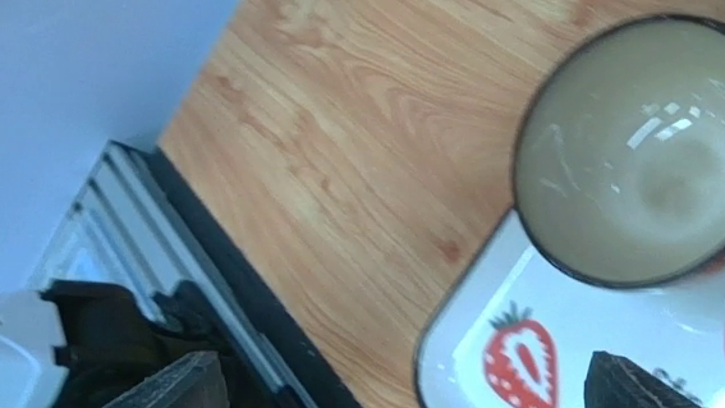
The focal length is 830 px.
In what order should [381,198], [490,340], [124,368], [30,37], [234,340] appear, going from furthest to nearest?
[30,37] → [234,340] → [381,198] → [124,368] → [490,340]

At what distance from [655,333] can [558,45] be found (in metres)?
0.19

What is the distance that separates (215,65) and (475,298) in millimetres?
368

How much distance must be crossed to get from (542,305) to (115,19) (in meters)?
0.49

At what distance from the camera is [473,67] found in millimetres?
541

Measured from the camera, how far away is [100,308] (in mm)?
525

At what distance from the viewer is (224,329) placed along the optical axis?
2.067ft

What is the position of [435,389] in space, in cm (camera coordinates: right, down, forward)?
(4.4, 11.0, 47.8)

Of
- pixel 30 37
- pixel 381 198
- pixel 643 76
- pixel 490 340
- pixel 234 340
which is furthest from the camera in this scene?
pixel 30 37

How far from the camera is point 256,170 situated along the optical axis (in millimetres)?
665

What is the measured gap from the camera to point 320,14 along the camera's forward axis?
66.1cm

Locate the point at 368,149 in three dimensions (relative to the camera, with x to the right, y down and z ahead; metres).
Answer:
(0.006, -0.037, 0.586)

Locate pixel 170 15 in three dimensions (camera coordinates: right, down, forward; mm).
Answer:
(-172, -168, 774)

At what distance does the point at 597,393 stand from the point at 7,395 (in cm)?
42.2

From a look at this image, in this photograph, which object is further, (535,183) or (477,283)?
(477,283)

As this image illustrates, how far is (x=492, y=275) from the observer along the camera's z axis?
476 millimetres

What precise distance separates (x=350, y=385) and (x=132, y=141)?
0.41 metres

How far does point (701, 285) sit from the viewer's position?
39.8 cm

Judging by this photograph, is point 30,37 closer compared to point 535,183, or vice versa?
point 535,183

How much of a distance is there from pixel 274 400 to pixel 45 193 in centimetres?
37.4

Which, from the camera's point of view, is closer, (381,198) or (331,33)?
(381,198)

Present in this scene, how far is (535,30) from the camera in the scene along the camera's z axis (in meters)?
0.52

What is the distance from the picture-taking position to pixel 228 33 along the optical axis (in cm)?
74.0
